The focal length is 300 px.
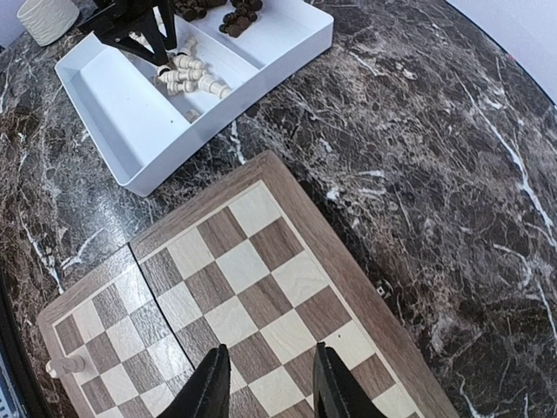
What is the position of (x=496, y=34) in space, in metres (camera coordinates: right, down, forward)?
(0.315, -0.243, 0.282)

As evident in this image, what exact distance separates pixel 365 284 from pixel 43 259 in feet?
1.08

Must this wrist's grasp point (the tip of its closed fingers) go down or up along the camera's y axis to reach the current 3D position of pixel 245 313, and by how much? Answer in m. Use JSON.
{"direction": "down", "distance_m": 0.023}

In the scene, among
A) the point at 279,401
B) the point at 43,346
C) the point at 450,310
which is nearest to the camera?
the point at 279,401

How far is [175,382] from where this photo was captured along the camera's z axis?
194 millimetres

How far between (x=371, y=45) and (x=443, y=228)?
21.3cm

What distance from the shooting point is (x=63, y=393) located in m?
0.22

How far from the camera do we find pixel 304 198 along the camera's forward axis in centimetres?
22.4

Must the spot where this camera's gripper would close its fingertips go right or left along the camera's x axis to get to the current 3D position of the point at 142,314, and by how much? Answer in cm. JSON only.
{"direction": "left", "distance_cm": 10.2}

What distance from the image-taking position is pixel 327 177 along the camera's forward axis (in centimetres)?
25.2

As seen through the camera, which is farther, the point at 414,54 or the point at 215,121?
the point at 414,54

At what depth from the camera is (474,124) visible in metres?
0.25

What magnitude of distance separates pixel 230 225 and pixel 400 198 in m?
0.14

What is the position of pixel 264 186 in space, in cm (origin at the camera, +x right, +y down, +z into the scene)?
(-0.5, -1.8, 23.0)

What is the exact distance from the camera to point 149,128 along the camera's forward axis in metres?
0.29

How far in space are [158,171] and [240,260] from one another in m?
0.11

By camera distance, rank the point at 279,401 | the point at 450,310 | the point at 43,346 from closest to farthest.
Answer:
the point at 279,401 < the point at 450,310 < the point at 43,346

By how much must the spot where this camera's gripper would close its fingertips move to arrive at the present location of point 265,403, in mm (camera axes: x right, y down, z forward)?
(-4, 88, 90)

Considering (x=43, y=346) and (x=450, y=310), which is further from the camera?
(x=43, y=346)

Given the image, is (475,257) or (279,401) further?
(475,257)

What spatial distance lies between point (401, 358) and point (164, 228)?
0.21m

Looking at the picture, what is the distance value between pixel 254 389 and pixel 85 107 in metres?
0.35

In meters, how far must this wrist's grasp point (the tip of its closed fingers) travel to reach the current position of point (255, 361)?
0.12

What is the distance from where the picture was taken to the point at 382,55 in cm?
28.4

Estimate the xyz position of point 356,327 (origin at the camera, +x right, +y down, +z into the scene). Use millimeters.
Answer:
(61, 83, 193)

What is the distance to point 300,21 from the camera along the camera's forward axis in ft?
0.99

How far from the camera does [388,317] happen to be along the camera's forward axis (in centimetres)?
19.3
